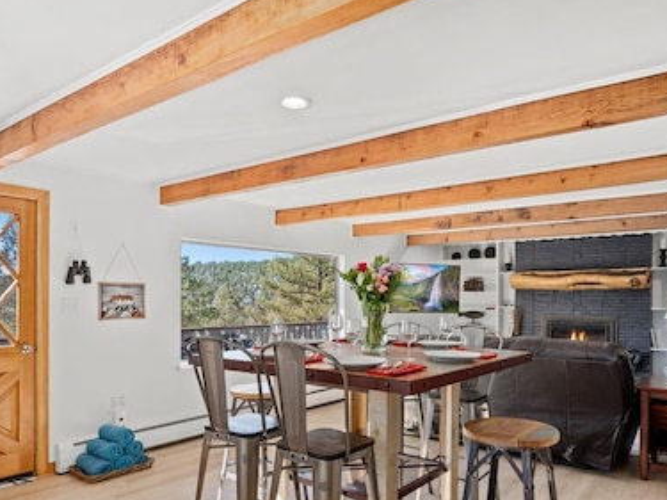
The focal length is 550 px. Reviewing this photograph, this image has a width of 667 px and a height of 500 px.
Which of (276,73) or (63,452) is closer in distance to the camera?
(276,73)

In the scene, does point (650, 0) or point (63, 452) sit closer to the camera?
point (650, 0)

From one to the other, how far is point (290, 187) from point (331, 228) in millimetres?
1952

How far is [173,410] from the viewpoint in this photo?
4.86 meters

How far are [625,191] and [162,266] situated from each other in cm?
417

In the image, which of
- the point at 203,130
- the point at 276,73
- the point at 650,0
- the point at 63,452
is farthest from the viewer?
the point at 63,452

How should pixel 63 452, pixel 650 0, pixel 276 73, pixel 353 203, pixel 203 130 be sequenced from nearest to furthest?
pixel 650 0 → pixel 276 73 → pixel 203 130 → pixel 63 452 → pixel 353 203

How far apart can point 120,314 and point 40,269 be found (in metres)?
0.69

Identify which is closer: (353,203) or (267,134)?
(267,134)

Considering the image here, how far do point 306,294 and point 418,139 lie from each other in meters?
3.64

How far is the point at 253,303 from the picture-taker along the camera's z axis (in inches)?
230

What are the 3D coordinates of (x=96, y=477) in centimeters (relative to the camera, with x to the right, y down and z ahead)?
(-162, 157, 378)

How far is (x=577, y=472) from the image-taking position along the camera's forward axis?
372cm

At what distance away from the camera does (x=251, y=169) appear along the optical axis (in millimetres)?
4228

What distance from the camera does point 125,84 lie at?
2.39 meters

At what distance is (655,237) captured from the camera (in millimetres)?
7027

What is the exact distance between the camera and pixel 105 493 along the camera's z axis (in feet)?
11.7

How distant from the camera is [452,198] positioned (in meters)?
4.99

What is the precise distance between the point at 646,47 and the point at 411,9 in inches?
38.7

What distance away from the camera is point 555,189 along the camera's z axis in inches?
167

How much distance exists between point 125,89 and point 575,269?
21.7ft

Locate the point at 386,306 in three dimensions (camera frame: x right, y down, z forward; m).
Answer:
(0.25, 0.27, 2.55)

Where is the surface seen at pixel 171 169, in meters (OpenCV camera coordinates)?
(-1.20, -0.58, 4.28)
